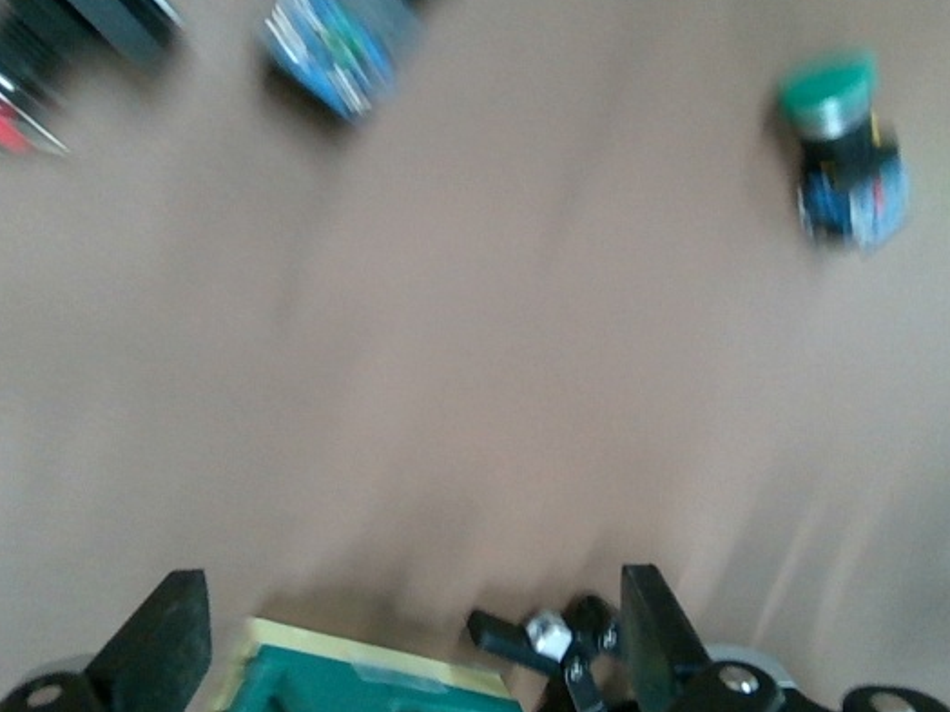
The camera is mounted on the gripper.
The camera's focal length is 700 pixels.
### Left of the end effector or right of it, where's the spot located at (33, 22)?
left

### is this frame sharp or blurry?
It's blurry, with motion blur most obvious on the objects near the top.

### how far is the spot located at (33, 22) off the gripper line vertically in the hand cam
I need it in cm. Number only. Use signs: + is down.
-13.5

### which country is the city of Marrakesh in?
Marrakesh is in Morocco.

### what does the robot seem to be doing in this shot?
The gripper seems to be moving over a surface with a few scattered parts, but the exact task isn't clear.

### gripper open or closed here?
Open, jaws wide apart

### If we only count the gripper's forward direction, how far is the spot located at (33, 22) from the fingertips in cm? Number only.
3.4

